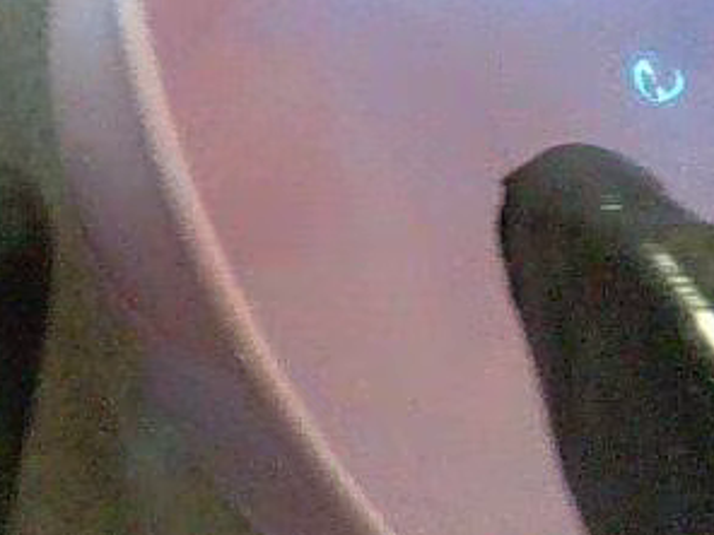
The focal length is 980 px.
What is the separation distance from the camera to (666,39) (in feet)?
0.592

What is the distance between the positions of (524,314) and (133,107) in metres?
0.048

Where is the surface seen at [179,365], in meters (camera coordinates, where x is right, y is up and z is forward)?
(-0.015, -0.008, 0.084)

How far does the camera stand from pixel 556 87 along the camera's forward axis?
176 millimetres

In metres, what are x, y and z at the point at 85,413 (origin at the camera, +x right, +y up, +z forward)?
(-0.033, -0.018, 0.117)

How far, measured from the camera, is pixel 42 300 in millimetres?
95

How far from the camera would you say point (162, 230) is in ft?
0.247

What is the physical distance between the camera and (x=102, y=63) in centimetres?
7.9

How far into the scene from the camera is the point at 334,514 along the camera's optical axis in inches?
3.05

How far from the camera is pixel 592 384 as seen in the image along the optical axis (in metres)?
0.087

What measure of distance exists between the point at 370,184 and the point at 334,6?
29 mm

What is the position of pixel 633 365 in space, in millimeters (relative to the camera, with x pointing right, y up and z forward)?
(21, -7, 79)

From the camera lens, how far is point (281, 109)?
5.57 inches

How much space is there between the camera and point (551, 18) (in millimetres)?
176
